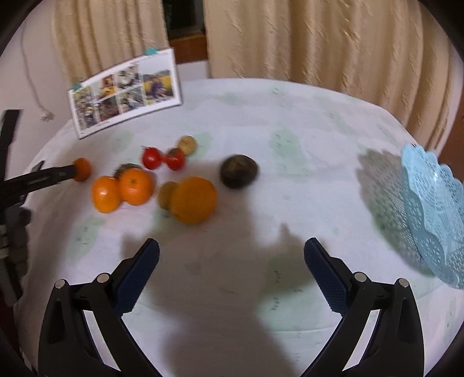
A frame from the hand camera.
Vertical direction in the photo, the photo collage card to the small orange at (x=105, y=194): down.
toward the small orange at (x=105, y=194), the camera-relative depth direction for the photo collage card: closer
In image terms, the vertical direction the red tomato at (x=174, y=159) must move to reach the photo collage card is up.
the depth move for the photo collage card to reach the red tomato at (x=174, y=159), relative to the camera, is closer
